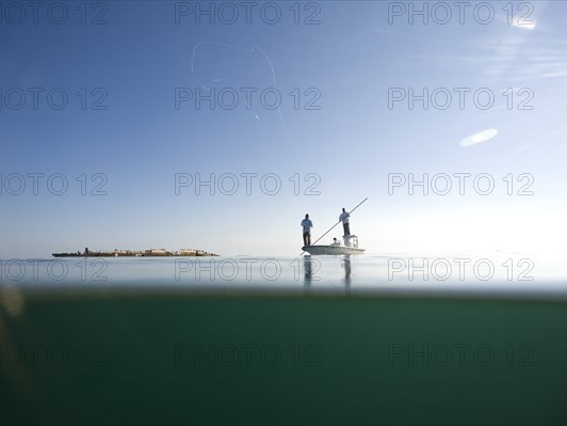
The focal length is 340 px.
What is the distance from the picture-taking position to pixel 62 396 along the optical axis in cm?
470

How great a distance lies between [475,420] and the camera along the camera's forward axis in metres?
4.34

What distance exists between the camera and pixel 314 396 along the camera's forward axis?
491cm

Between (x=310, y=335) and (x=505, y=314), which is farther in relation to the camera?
(x=505, y=314)

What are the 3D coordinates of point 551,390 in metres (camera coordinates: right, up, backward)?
(4.23, -2.81, -5.36)

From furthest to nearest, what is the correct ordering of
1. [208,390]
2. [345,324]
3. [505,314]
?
[505,314], [345,324], [208,390]

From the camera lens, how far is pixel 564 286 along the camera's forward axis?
567 inches

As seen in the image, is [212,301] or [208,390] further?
[212,301]

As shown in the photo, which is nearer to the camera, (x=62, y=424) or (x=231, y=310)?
(x=62, y=424)

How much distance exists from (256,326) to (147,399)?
6636 mm

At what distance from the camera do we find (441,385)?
5.41 m

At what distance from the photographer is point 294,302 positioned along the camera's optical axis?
1535 cm

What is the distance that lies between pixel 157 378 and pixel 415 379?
4.32 meters

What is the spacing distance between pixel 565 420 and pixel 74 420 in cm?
630

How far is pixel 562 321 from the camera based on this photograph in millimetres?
13004

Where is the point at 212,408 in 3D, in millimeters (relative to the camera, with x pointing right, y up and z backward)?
(-948, -2617, -4473)

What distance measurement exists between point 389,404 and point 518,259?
14.4m

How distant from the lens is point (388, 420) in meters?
4.38

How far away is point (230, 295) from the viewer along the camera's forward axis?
15583mm

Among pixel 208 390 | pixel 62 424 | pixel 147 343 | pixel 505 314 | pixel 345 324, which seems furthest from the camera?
pixel 505 314

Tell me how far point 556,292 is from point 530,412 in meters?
13.2

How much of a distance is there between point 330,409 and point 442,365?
10.4 ft

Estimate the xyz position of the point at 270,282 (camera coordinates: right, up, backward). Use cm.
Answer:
(-58, -303, -1449)
